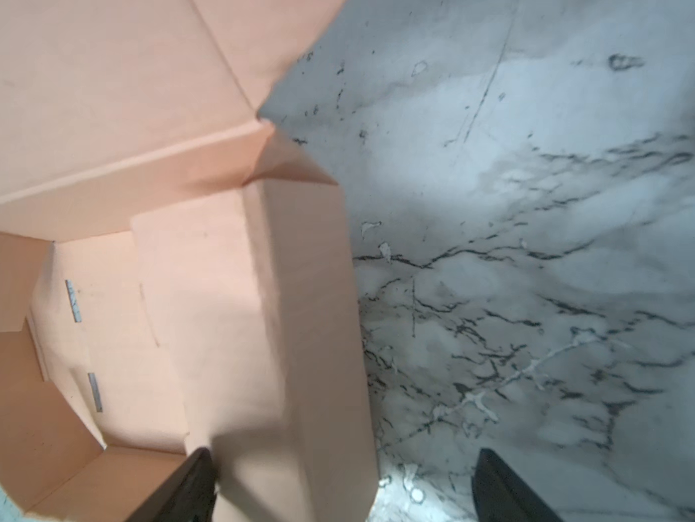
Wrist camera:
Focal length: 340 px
Query: how far left right up down to get on the box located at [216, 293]
a) 3 cm right; 5 cm up
b) 3 cm right; 5 cm down
c) 3 cm left; 5 cm up
d) 3 cm left; 5 cm down
Result: c
Query: please estimate depth for the box
a) 4 cm
b) 6 cm
c) 8 cm
d) 3 cm
Result: c
